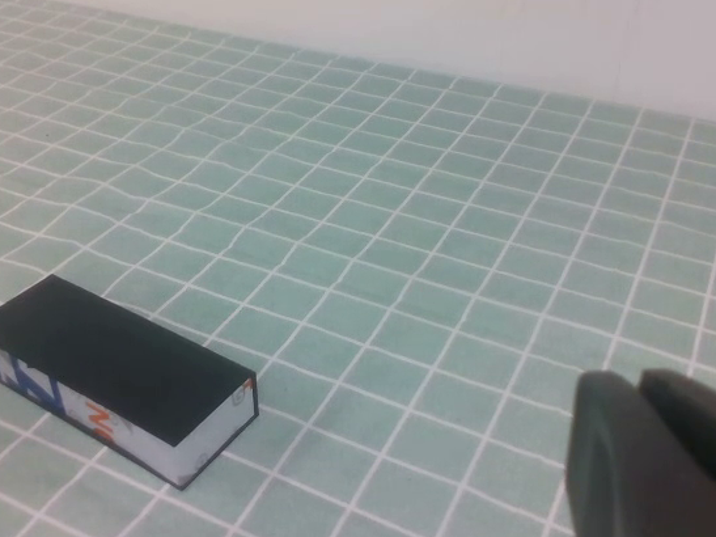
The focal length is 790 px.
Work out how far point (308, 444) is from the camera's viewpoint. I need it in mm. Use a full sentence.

The range from the camera to point (308, 444) is 458 millimetres.

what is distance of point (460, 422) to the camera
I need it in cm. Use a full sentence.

The depth of point (460, 422) is 47.4 centimetres.

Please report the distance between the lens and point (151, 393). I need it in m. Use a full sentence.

The estimated depth of point (151, 393) from the camera is 0.440 metres.

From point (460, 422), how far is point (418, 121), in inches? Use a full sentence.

Point (418, 121) lies at a distance from point (460, 422) of about 15.6 inches.

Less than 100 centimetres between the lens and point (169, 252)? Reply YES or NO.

YES

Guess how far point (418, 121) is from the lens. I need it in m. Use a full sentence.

Point (418, 121) is at a depth of 0.791 metres.

